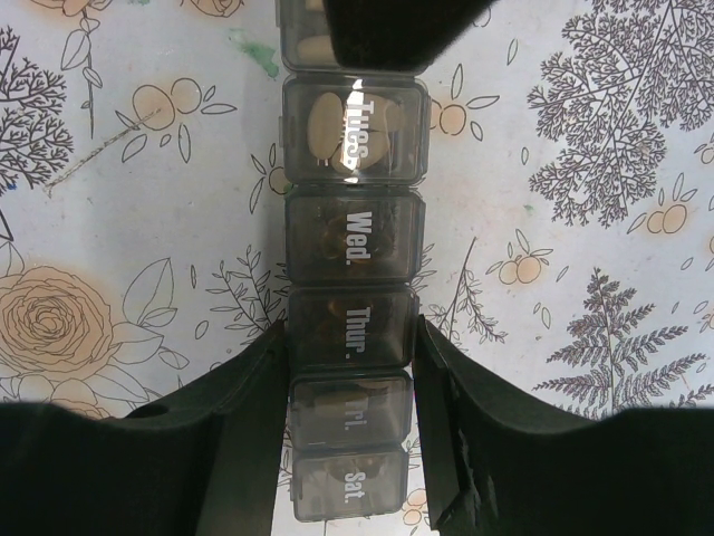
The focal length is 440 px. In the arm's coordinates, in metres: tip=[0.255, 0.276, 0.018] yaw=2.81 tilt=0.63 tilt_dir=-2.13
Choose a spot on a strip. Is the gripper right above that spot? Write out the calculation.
Strip: at (351, 246)
Where the gripper would land: (353, 329)
Gap right in the image ≈ -0.004 m
Gap up in the image ≈ 0.033 m
Image right, in the arm's axes = (cos(yaw), sin(yaw)) = (cos(2.81), sin(2.81)) = (-0.946, 0.326)
Image up, in the arm's axes = (-sin(yaw), cos(yaw)) = (-0.326, -0.946)
Move = gap right × image right + gap up × image up = -0.004 × (-0.946, 0.326) + 0.033 × (-0.326, -0.946) = (-0.007, -0.033) m
New position = tip + move = (0.255, 0.276) + (-0.007, -0.033) = (0.248, 0.243) m
Length of the move = √((-0.007)² + (-0.033)²) = 0.034 m
Lined up (within 0.02 m)? 0.034 ≥ 0.02, so no
